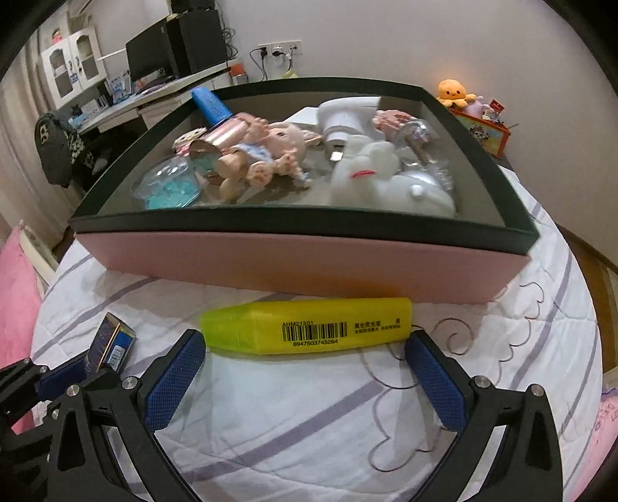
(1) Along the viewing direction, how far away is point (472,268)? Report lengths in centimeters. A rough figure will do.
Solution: 8 centimeters
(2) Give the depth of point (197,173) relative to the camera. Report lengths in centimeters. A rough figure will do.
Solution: 18 centimeters
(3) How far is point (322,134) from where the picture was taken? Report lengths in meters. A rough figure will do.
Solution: 0.18 meters
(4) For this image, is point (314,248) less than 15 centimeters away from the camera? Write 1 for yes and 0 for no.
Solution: 1
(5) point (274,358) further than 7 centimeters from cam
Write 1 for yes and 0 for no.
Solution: 1
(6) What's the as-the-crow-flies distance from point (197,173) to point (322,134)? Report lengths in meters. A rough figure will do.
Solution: 0.11 meters
